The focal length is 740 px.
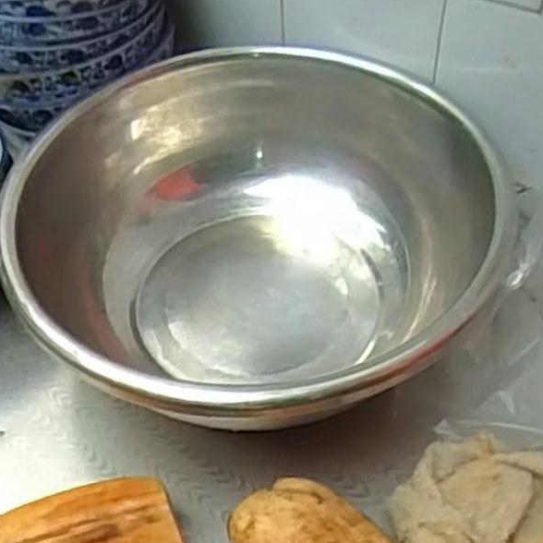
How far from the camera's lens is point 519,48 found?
1.885ft

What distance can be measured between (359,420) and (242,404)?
0.160 metres

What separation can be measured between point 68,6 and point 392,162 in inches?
11.82

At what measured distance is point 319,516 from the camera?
44.9 centimetres

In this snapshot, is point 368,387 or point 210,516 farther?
point 210,516

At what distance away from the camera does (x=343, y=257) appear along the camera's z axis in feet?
2.264

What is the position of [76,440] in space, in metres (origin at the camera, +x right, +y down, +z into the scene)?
(-0.151, 0.131, 0.561)

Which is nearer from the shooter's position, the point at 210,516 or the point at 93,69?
the point at 210,516

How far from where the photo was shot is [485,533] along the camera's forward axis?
46.3cm

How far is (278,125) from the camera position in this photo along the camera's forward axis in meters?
0.690

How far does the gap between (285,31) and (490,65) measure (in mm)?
196

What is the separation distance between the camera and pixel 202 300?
2.148ft

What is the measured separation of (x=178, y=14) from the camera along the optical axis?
0.738 m

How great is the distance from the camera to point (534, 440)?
19.37 inches

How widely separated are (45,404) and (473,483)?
328 mm

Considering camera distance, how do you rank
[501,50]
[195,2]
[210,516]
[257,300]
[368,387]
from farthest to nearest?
[195,2], [257,300], [501,50], [210,516], [368,387]

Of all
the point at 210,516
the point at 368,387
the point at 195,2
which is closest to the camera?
the point at 368,387

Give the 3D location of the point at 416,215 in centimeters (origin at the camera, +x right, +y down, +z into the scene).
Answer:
(12.4, -4.8, 65.3)

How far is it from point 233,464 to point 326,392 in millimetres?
147

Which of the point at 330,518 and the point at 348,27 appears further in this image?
the point at 348,27

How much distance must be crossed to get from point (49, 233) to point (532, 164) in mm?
395

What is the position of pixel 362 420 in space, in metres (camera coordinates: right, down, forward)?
(0.068, 0.113, 0.561)

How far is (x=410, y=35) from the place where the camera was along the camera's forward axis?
0.620 m
